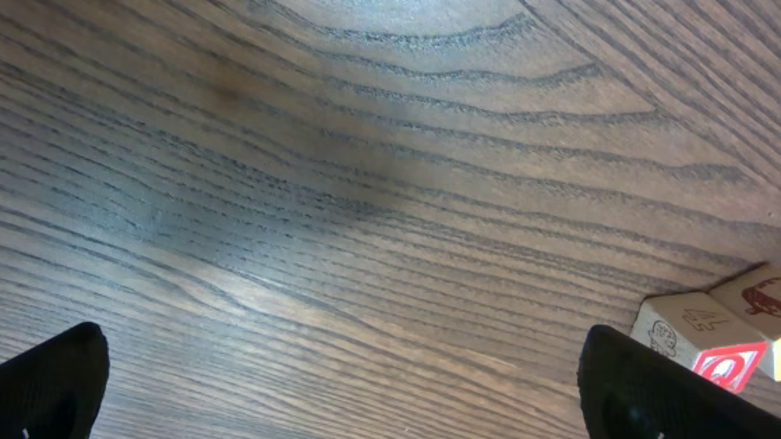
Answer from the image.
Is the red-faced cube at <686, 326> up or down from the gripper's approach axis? Down
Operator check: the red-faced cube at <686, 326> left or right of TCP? Right
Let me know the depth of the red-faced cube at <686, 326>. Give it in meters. Approx. 0.183m
